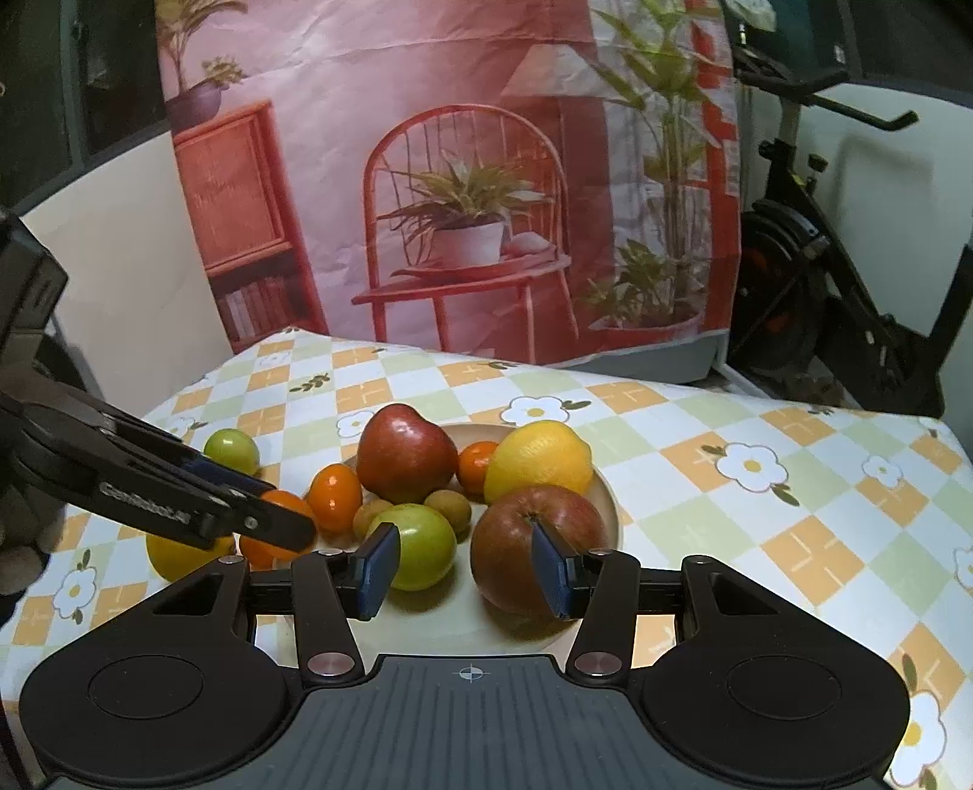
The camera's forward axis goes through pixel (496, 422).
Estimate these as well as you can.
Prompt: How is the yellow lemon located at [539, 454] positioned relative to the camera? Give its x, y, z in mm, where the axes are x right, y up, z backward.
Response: [39, -15, -240]

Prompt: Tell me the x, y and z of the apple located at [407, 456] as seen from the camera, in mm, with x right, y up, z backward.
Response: [-34, -18, -259]

